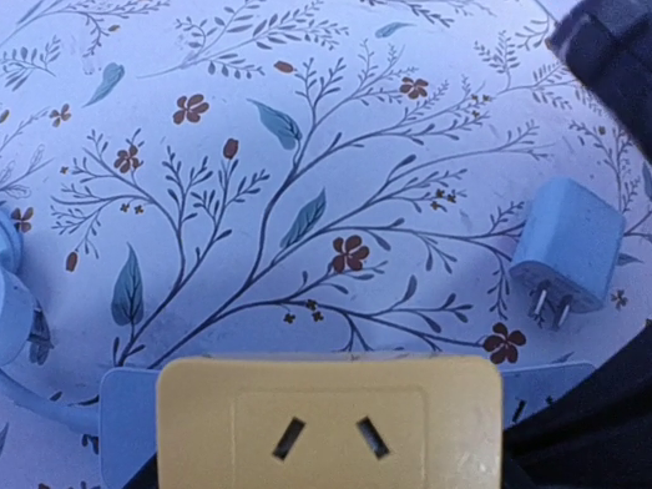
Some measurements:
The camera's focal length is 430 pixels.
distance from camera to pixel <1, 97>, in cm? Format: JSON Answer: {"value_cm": 17.3}
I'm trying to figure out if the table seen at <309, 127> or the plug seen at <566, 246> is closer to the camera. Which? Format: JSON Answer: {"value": "plug"}
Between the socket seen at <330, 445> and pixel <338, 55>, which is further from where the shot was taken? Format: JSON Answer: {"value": "pixel <338, 55>"}
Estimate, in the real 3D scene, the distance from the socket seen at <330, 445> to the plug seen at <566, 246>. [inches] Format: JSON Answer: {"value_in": 5.0}
